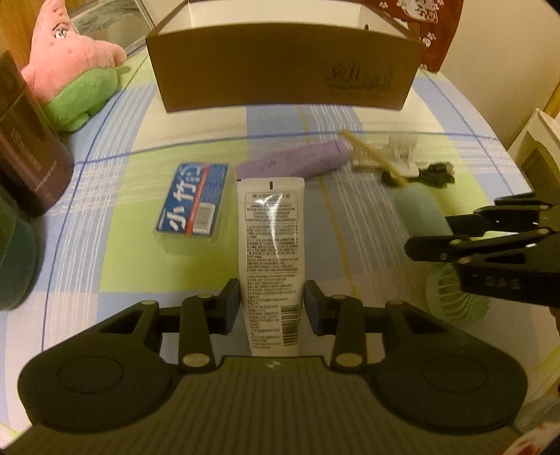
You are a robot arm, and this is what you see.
From this vantage point, how far off is point [133, 149], in m? Tell me briefly.
Estimated at 0.284m.
How far from the camera would you say point [127, 267] is, in m? Tell me briefly.
Roughly 0.206m from the viewpoint.
Point [295, 92] to point [127, 267], how far, in m? Tell me briefly.
~0.282m
is point [320, 320] more distant from the lens than point [239, 20]
(yes/no)
No
Range to point [295, 92], in m? Tell me briefly.
The depth is 0.308m.
From where this photo was taken, how far away is point [312, 207], in m? Tell me briefly.
0.244m from the camera.
